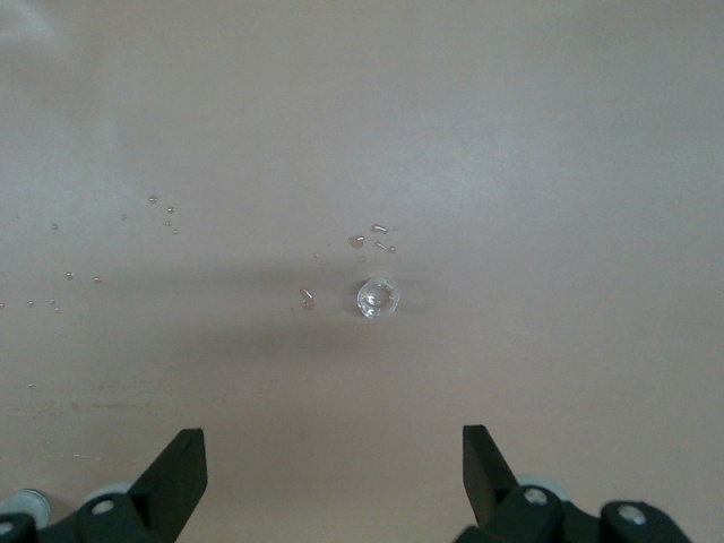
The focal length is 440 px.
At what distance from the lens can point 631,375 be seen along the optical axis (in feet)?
2.026

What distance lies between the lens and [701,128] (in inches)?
22.46

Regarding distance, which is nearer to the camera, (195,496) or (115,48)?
(195,496)

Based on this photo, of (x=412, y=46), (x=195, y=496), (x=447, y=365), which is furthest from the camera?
(x=447, y=365)

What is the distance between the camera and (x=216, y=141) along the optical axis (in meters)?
0.597

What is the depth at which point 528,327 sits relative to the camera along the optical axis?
614mm

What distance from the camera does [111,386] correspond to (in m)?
0.647

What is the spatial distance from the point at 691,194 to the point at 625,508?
2.077 feet

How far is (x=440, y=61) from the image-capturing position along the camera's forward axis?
57.2cm

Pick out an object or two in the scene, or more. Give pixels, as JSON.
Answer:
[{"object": "glass cup", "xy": [378, 298]}]

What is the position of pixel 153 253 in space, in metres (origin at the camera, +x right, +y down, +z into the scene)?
(-0.301, -0.028, 0.620)

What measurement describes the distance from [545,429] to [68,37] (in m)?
0.859

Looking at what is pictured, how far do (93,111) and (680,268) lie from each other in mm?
835

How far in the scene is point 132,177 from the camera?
0.607 meters

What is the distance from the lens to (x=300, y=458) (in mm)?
652

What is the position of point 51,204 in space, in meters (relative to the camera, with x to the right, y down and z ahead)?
(-0.444, -0.098, 0.615)

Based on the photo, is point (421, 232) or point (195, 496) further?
point (421, 232)

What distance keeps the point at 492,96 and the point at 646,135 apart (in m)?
0.210
